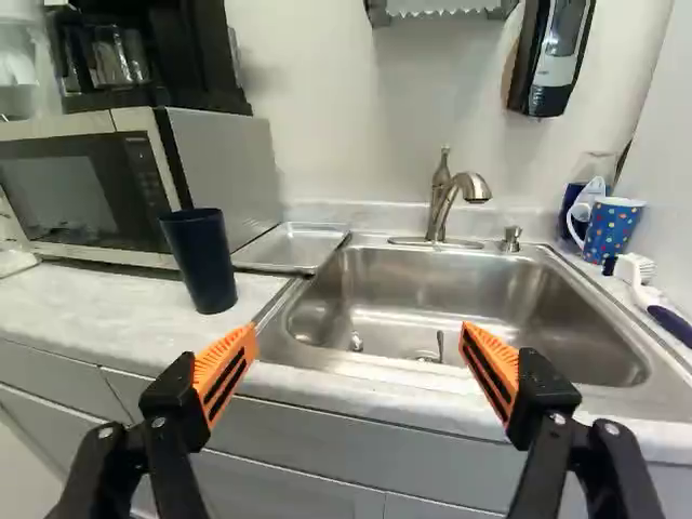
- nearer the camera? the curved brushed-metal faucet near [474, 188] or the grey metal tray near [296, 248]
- It looks like the curved brushed-metal faucet is nearer.
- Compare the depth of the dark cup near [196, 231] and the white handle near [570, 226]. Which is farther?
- The white handle is further away.
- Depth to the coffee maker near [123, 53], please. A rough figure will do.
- Estimated at 0.51m.
